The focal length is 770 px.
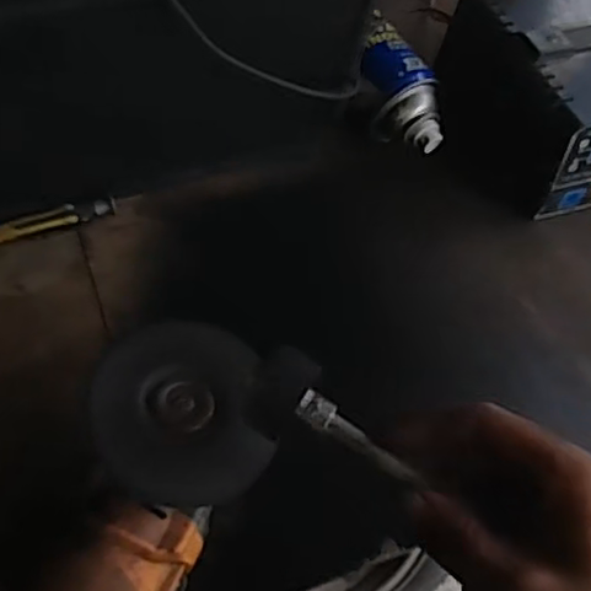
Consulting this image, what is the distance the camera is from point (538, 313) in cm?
55.8

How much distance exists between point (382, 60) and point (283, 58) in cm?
12.7

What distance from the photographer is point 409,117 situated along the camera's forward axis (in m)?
0.575

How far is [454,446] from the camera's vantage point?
1.129 ft

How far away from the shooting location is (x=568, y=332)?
556 millimetres

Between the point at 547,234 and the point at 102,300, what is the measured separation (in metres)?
0.327

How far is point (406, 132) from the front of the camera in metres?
0.577

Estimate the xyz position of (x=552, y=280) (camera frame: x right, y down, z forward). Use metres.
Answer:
(0.178, -0.014, 0.578)

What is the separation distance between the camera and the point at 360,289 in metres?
0.574

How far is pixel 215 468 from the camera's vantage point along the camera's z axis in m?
0.389

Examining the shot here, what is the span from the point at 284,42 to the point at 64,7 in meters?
0.140

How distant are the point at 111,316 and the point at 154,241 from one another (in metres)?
0.062

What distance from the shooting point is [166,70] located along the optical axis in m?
0.518

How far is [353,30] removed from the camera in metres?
0.482

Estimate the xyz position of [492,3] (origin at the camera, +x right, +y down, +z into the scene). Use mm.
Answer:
(145, -219, 577)

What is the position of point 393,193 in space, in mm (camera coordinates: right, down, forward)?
(71, -78, 585)

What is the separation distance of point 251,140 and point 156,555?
0.299 meters

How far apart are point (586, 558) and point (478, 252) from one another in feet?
1.020
